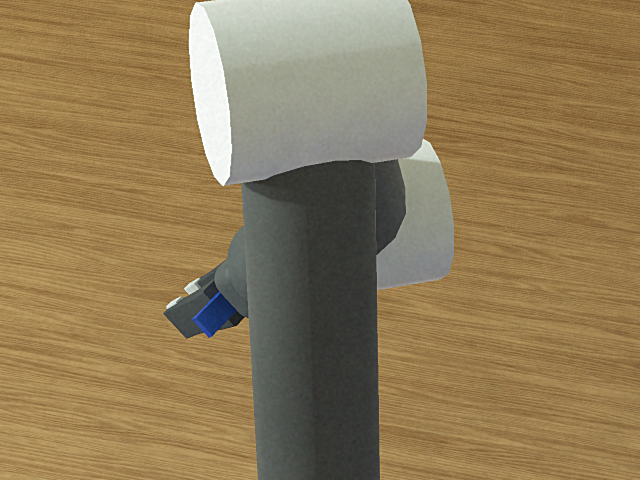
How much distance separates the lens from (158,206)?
254.3 centimetres

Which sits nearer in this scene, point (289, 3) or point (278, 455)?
point (289, 3)

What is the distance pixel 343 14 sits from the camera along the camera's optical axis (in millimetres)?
737

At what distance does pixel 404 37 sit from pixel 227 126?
8.2 centimetres

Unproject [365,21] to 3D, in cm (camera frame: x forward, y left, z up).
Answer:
(73.7, -1.9, 9.0)

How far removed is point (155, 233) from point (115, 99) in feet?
1.077

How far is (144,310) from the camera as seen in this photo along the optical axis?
2.375 metres

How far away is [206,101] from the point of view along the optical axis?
76.5 cm

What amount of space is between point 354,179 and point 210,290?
32.1 cm

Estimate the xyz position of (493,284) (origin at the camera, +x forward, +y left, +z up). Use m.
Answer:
(2.436, -0.237, -0.061)

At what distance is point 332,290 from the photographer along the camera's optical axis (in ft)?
2.566

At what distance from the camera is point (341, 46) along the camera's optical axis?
2.397 feet

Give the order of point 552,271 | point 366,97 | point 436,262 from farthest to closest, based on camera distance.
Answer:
point 552,271, point 436,262, point 366,97

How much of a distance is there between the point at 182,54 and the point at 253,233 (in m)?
2.085

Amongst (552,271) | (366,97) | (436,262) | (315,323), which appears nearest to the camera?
(366,97)

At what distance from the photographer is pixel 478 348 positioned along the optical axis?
2.338 m

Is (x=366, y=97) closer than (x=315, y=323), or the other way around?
(x=366, y=97)

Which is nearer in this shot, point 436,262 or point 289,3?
point 289,3

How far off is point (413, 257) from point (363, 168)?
17.2cm

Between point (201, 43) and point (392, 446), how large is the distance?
1490 mm

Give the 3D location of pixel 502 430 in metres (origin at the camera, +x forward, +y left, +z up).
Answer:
(2.226, -0.227, -0.237)

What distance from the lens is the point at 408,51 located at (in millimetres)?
736

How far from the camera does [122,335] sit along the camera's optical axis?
7.667 ft
